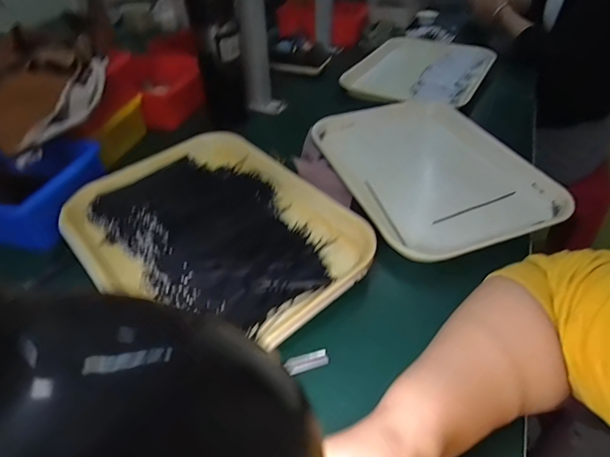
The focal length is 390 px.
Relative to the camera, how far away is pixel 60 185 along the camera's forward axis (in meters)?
0.45

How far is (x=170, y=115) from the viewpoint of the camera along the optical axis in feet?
1.95

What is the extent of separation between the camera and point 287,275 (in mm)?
366

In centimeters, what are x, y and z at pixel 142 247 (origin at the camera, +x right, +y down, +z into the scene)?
(-15.8, 1.8, 38.8)

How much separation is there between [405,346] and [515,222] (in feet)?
0.68

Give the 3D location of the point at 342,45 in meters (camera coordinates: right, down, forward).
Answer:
(0.088, -0.427, 0.917)

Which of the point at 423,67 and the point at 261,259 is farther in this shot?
the point at 423,67

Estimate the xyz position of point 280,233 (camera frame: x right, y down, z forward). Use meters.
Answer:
(-0.024, 0.005, 0.401)

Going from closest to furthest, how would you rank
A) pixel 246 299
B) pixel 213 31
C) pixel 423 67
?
pixel 246 299, pixel 213 31, pixel 423 67

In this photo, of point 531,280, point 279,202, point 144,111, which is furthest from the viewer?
point 144,111

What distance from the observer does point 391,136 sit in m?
0.62

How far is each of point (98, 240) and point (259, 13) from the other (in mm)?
404

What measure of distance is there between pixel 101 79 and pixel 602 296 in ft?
1.72

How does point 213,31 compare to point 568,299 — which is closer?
point 568,299

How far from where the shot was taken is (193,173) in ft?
1.59

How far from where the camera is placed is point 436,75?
2.366ft

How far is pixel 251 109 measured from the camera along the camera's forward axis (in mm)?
647

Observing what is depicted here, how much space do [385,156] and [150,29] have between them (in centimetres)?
73.3

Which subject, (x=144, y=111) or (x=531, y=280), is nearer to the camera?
(x=531, y=280)

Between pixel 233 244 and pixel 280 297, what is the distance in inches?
3.09

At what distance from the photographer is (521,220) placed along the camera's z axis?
45.0cm

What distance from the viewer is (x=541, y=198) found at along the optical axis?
0.46 metres

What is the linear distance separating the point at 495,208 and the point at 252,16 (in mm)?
441
